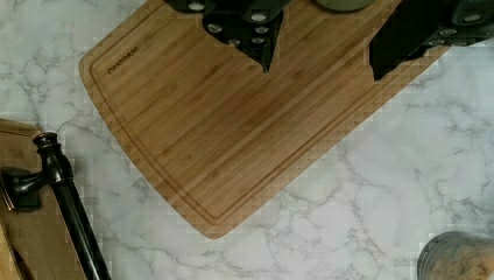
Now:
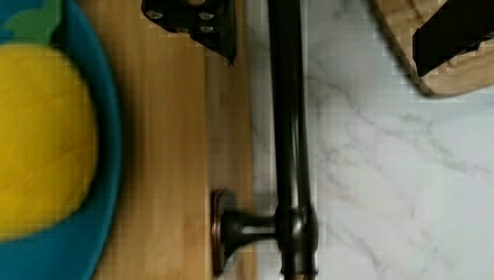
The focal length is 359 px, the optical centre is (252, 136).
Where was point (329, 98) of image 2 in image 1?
[155, 257]
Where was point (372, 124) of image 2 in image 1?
[188, 265]
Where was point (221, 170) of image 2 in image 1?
out of view
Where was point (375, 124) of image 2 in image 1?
[190, 264]
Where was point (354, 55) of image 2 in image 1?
[162, 222]
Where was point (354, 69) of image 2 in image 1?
[165, 232]
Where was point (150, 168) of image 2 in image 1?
out of view
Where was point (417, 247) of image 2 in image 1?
out of view
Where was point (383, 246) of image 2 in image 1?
out of view
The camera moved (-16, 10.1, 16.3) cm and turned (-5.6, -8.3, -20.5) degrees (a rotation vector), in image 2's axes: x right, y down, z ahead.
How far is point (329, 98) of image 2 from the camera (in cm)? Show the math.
Same point in image 1: (155, 257)
Lens distortion: small
With the camera's turn undone = (155, 257) rotated by (5.6, 8.3, 20.5) degrees = (182, 186)
Parallax in x = 182 - 329 = -147 px
Pixels from centre = 182 - 252 = -70 px
Depth = (focal length * move right - pixels from centre * move ahead) / parallax = (359 * (-16) - (-70) * 16.3) / (-147) = (-5744 - (-1141)) / (-147) = -4603 / (-147) = 31.3 cm
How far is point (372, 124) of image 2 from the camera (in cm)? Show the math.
Same point in image 1: (188, 265)
Lens distortion: small
With the camera's turn undone = (188, 265) rotated by (5.6, 8.3, 20.5) degrees = (208, 205)
Parallax in x = 208 - 372 = -164 px
Pixels from centre = 208 - 252 = -44 px
Depth = (focal length * move right - pixels from centre * move ahead) / parallax = (359 * (-16) - (-44) * 16.3) / (-164) = (-5744 - (-717.2)) / (-164) = -5026.8 / (-164) = 30.7 cm
